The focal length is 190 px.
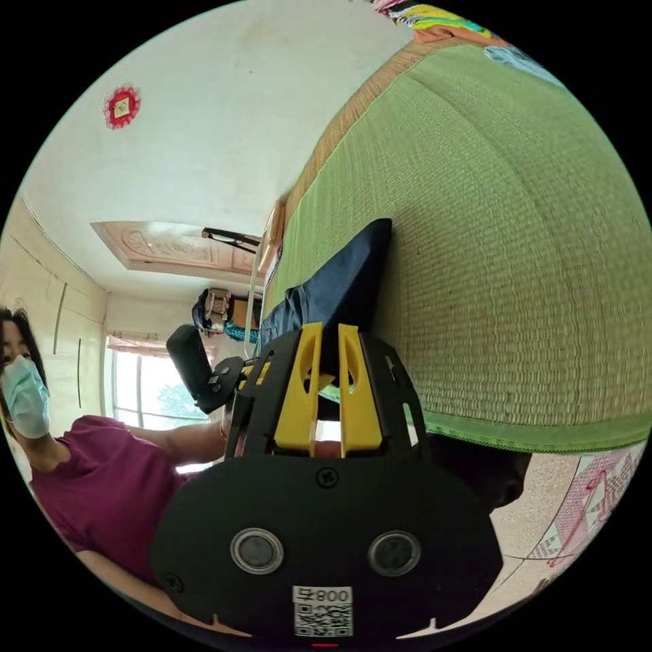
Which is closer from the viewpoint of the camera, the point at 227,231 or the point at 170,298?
the point at 227,231

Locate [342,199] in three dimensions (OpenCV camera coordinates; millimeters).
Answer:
(38, -371, 455)

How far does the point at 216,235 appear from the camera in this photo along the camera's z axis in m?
1.47

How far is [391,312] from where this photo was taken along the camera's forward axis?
0.913 feet

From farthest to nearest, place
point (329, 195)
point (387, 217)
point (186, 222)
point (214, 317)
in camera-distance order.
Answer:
point (214, 317) → point (186, 222) → point (329, 195) → point (387, 217)

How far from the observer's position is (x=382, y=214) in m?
0.31

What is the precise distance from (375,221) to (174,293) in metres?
3.80

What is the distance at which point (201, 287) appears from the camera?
8.652 ft

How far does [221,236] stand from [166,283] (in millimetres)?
1793

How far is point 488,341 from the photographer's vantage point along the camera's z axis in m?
0.15

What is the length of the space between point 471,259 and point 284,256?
0.99 m

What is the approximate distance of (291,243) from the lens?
0.91 metres

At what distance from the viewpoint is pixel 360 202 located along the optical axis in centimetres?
37.4

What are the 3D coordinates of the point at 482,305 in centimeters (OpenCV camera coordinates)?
(15.8, -2.8, 15.7)

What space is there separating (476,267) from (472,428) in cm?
16.9

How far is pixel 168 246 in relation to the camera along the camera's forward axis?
1.63 m

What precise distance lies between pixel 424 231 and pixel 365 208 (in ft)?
0.62

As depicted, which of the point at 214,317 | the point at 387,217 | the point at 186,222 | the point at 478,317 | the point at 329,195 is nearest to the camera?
the point at 478,317

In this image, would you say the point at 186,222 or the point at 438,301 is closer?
the point at 438,301

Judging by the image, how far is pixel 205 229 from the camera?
140.9cm

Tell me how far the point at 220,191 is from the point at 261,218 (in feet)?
1.35

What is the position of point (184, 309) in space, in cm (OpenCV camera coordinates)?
(-282.7, -45.7, 308.7)

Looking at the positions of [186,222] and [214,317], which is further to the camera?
[214,317]
